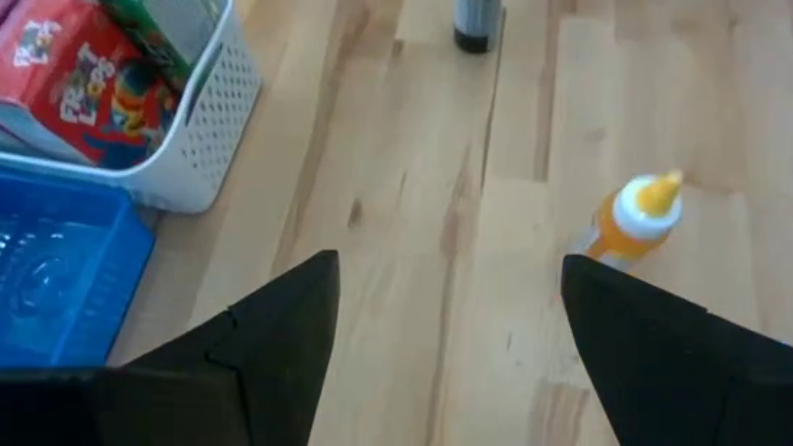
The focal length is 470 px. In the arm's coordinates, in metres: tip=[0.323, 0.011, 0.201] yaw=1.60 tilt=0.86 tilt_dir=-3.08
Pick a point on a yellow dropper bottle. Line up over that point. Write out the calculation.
Yellow dropper bottle: at (637, 216)
Where the gripper would land: (442, 381)
Offset right in the picture ≈ 0.091 m
Offset up in the picture ≈ 0.057 m
Picture right, in the arm's axes = (cos(yaw), sin(yaw)) = (cos(1.60), sin(1.60)) = (-0.029, 1.000)
Picture up, in the arm's axes = (-sin(yaw), cos(yaw)) = (-1.000, -0.029)
Move = offset right × picture right + offset up × picture up = 0.091 × (-0.029, 1.000) + 0.057 × (-1.000, -0.029) = (-0.060, 0.089) m
Target = tip + move = (0.323, 0.011) + (-0.060, 0.089) = (0.263, 0.100) m
Length of the move = √((-0.060)² + 0.089²) = 0.107 m
Lined up already (within 0.02 m)? 0.107 ≥ 0.02, so no
